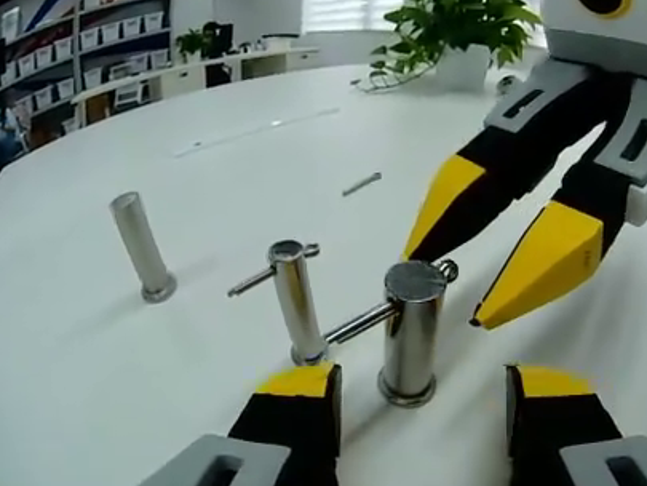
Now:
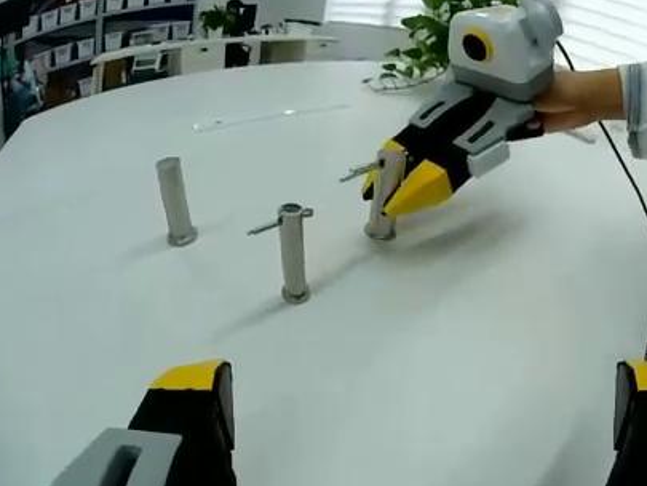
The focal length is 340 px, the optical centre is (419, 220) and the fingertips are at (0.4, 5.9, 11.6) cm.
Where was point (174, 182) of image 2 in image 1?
[134, 223]
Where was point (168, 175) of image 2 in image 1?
[126, 215]
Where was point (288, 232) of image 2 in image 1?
[285, 283]
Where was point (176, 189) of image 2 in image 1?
[138, 231]
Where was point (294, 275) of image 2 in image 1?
[303, 335]
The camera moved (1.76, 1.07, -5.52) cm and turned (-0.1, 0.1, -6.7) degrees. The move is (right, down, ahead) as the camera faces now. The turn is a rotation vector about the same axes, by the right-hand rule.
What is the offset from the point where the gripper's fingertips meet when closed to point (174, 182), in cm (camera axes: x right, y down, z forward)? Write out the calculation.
Same point in image 1: (134, 223)
Lens distortion: too large to triangulate
Depth by eye: about 19.3 cm
Right of the camera: about -17.3 cm
Down from the camera: about -2.7 cm
From the fingertips = (right, down, depth) - fingertips = (-17.3, -2.7, 19.3) - (0.4, 5.9, 11.6) = (-17.7, -8.6, 7.7) cm
Would closing now pinch that exact spot? no
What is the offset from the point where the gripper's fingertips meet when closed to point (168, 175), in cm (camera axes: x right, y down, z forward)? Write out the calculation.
Same point in image 1: (126, 215)
Lens distortion: too large to triangulate
Depth by eye: about 18.7 cm
Right of the camera: about -17.4 cm
Down from the camera: about -3.1 cm
From the fingertips = (right, down, depth) - fingertips = (-17.4, -3.1, 18.7) - (0.4, 5.9, 11.6) = (-17.8, -9.0, 7.1) cm
Would closing now pinch that exact spot? no
